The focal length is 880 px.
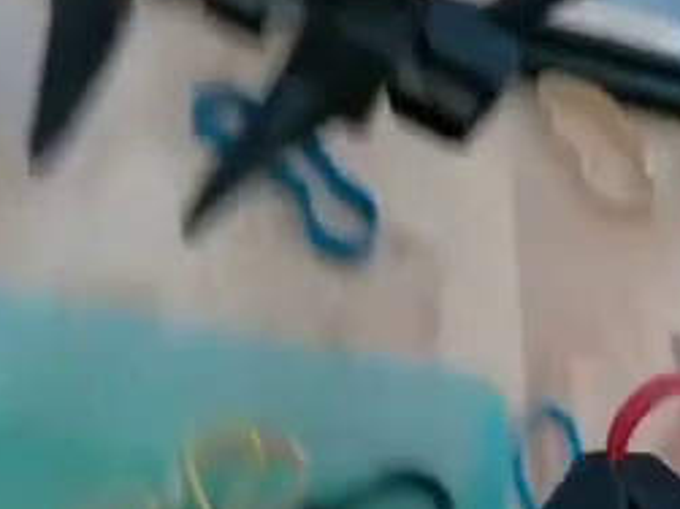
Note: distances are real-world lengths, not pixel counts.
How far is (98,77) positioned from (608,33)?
0.551 m

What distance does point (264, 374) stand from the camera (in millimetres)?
428

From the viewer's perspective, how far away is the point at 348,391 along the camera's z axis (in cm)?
42.7

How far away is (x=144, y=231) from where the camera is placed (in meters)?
0.484

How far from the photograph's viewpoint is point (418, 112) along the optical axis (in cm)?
31.8

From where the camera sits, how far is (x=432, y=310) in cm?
47.8

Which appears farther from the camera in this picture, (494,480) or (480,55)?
(494,480)

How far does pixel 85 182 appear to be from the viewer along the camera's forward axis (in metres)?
0.503

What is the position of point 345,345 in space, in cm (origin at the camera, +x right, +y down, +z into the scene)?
(0.4, 4.6, 45.0)

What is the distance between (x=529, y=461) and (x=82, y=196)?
268 mm

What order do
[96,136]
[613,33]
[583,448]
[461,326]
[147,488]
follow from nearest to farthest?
1. [147,488]
2. [583,448]
3. [461,326]
4. [96,136]
5. [613,33]

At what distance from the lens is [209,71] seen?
0.600 m

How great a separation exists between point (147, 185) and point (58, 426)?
16.2 cm

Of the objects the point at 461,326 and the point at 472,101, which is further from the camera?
the point at 461,326

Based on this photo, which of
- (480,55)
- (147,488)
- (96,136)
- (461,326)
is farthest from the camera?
(96,136)

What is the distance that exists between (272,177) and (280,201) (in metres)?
0.022

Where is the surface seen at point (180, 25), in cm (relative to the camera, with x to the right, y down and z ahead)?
(-10.1, -15.1, 63.3)

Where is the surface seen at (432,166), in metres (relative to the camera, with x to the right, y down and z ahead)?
(0.061, -0.056, 0.571)

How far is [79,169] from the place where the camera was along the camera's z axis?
51.1 centimetres

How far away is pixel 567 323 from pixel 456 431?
110 millimetres

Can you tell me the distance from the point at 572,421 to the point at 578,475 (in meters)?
0.361

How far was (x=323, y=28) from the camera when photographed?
0.272 m

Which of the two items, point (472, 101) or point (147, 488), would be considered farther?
point (147, 488)
